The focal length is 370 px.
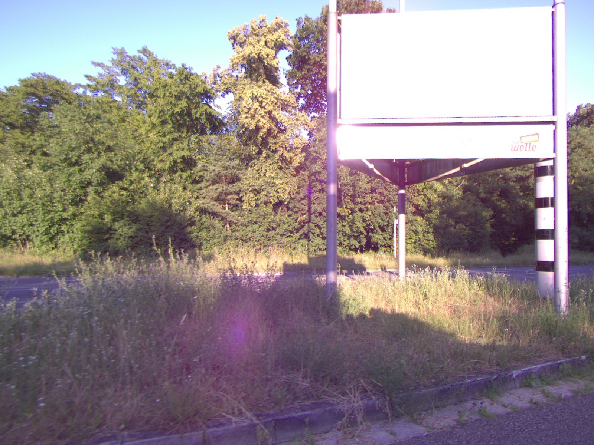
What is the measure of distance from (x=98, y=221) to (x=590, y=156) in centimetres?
5061

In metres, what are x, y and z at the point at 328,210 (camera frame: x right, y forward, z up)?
(0.47, 5.38, 0.18)

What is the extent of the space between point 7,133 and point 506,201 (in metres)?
51.8

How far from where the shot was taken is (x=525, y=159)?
5.63 meters

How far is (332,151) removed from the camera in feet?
18.0

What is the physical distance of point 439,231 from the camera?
103ft

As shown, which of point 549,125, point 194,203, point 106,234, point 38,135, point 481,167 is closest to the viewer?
point 549,125

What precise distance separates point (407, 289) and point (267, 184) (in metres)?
21.7

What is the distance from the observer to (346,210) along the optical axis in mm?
27442

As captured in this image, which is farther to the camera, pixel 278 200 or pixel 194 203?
pixel 278 200

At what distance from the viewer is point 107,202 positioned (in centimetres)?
2324

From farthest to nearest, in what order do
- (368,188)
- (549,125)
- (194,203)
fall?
(368,188) → (194,203) → (549,125)

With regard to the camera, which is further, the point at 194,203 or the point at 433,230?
the point at 433,230

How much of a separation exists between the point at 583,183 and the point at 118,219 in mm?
47014

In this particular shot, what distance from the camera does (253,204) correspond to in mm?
26076

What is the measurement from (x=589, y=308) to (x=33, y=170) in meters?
29.5

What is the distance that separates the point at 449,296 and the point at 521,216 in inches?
2002

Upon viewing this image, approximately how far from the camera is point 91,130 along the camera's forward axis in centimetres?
2654

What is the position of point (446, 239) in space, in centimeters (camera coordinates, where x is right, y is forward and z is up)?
(1312, 3209, -143)

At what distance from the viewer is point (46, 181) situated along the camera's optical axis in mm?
23485

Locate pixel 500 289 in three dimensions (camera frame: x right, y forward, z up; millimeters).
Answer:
(4194, 7541, -1320)

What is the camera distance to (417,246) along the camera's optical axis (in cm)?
3083

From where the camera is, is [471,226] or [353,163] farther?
[471,226]
